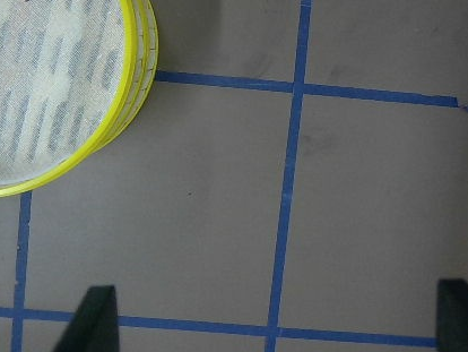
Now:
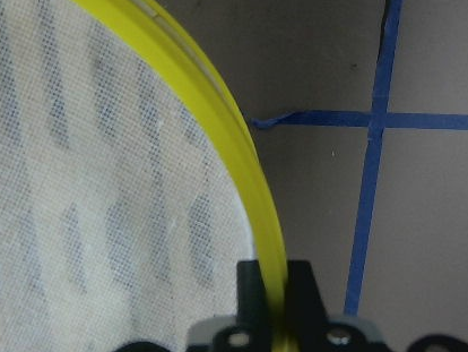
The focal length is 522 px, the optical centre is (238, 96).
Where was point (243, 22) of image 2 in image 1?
[461, 42]
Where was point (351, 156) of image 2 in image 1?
out of view
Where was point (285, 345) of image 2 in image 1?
moved
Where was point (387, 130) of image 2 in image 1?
out of view
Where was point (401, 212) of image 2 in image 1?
out of view
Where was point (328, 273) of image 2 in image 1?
out of view
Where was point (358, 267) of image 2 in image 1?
out of view
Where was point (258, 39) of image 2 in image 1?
out of view
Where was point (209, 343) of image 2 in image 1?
on the gripper
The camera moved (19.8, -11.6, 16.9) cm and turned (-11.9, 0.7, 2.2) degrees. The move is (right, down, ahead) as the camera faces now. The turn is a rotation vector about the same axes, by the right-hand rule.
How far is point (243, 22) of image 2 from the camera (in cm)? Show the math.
Match in image 1: (461, 42)
Lens distortion: small
Corrected for the turn = (461, 42) rotated by (11.9, -0.7, -2.2) degrees = (459, -80)
Parallax in x = 459 - 243 = 216 px
Pixels from centre = 459 - 238 = 221 px
Depth = (focal length * move right - pixels from centre * move ahead) / parallax = (522 * 19.8 - 221 * 16.9) / 216 = (10335.6 - 3734.9) / 216 = 6600.7 / 216 = 30.6 cm
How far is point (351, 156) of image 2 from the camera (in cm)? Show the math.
Match in image 1: out of view, so can't triangulate
Depth ~ 33.2 cm
